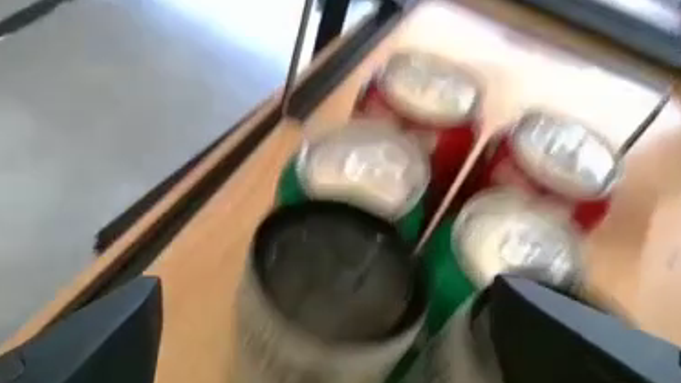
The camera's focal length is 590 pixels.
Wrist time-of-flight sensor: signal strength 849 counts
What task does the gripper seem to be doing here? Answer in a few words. Picking or stocking drinks
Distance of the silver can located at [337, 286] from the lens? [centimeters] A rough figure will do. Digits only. 17
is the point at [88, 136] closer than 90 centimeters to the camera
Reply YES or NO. NO
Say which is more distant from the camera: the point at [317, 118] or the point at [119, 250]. point at [317, 118]
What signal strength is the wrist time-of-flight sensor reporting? The sensor reports a signal strength of 849 counts.
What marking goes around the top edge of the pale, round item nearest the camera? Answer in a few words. A black rim
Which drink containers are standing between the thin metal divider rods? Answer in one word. Cans
